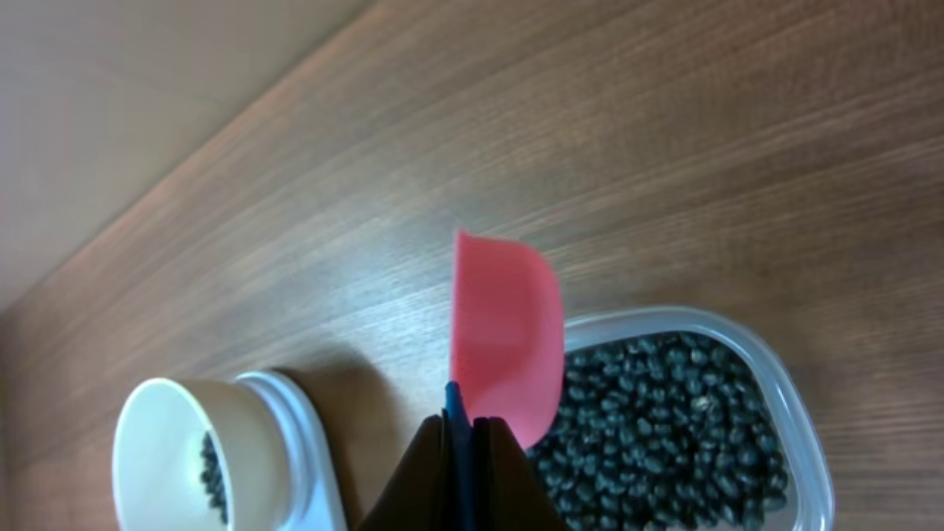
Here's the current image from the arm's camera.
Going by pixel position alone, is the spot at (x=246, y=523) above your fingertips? No.
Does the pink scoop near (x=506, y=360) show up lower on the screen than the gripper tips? No.
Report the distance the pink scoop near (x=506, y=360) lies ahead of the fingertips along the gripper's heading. The pink scoop near (x=506, y=360) is 0.034 m ahead.
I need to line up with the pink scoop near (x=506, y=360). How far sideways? 0.011 m right, more or less.
